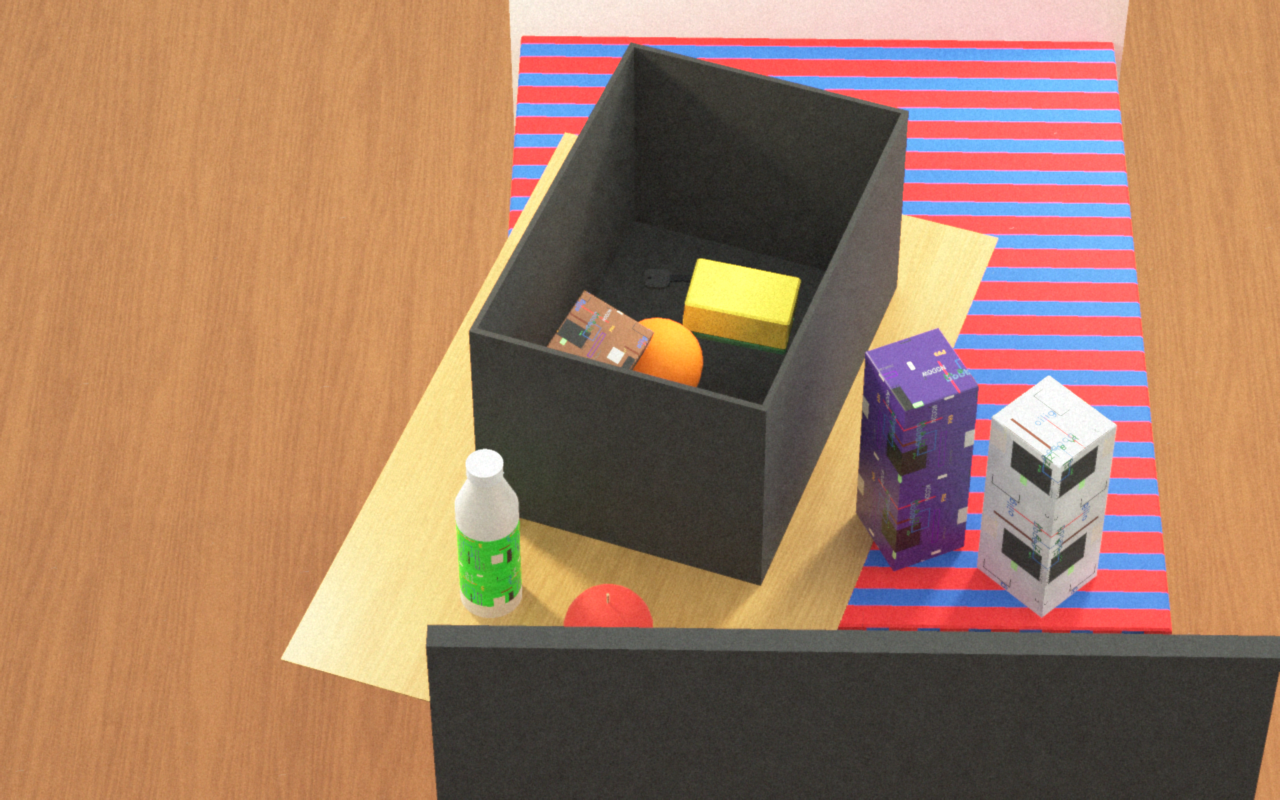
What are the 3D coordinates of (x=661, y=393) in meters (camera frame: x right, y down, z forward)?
(0.018, -0.005, 2.999)

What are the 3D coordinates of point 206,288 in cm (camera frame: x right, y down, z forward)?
(-52.0, -13.4, 440.5)

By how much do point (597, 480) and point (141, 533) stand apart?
3.818ft

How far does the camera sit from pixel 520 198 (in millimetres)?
3455

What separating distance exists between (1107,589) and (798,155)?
486 mm

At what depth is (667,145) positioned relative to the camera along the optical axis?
10.959ft

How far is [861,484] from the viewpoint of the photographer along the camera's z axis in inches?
123.93

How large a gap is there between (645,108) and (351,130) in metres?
1.33

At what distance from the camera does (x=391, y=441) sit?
13.900ft

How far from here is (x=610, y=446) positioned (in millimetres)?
3071

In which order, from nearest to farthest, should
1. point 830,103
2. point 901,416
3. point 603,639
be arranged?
point 603,639 → point 901,416 → point 830,103

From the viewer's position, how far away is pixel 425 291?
173.24 inches

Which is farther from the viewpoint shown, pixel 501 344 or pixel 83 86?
pixel 83 86

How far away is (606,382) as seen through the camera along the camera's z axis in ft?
9.89

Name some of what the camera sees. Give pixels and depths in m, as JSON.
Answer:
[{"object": "bottle", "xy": [488, 538], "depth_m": 3.032}, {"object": "box", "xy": [1045, 495], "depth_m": 3.004}]

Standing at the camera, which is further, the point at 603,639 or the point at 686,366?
the point at 686,366

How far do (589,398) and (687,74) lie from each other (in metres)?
0.38

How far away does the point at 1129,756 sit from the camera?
2662 millimetres
